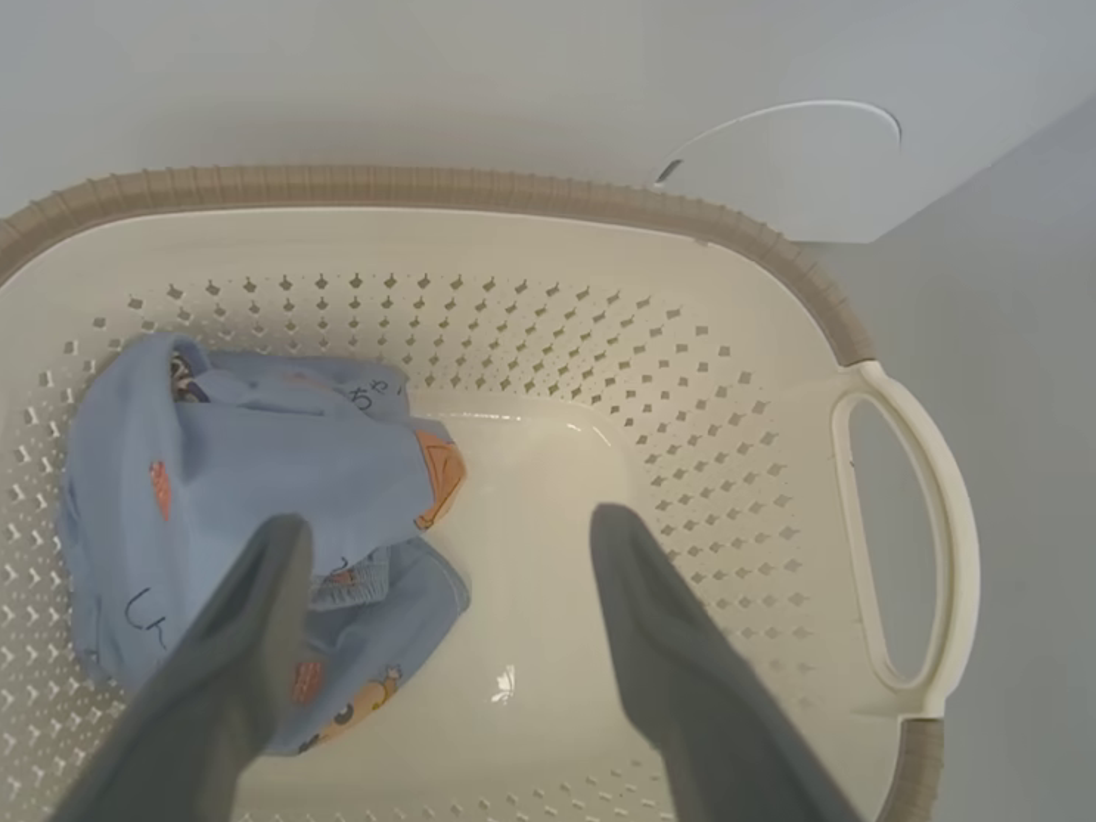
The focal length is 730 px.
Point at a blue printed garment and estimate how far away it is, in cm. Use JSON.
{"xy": [236, 474], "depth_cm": 22.5}
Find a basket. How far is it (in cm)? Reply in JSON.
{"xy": [413, 185], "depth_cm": 23.5}
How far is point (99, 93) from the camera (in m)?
0.253
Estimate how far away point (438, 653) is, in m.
0.342
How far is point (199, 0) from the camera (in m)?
0.216
